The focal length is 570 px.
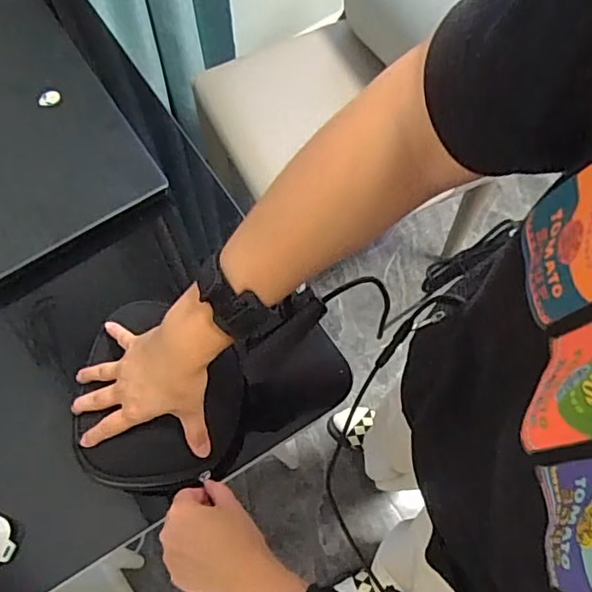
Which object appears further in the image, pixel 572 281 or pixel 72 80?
pixel 72 80

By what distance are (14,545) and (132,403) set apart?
220mm

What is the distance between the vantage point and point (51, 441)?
73.2 centimetres

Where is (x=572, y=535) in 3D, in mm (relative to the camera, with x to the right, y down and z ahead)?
(122, 106, 244)

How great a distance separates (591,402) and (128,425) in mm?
360

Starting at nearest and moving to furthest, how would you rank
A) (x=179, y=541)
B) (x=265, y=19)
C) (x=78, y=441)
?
1. (x=179, y=541)
2. (x=78, y=441)
3. (x=265, y=19)

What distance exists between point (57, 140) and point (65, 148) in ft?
0.053

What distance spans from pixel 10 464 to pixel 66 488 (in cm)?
8.1

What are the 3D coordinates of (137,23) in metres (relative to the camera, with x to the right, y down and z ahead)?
(-0.317, -0.525, 1.195)

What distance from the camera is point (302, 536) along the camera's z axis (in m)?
1.204

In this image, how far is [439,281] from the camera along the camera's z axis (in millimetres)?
692

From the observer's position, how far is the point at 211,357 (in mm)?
421

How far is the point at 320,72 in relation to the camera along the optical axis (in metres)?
1.253

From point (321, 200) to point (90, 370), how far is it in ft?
0.978

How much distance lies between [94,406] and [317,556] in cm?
87.4

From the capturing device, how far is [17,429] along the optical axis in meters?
0.716

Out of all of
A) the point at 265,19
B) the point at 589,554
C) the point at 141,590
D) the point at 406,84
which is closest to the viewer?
the point at 589,554

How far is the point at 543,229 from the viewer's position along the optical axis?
0.301 meters

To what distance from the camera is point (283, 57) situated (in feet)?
3.965

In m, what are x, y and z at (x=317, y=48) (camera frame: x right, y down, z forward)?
(0.037, -0.482, 1.232)

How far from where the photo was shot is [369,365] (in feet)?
4.635

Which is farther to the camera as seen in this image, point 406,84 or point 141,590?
point 141,590

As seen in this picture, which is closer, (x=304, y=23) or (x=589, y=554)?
(x=589, y=554)
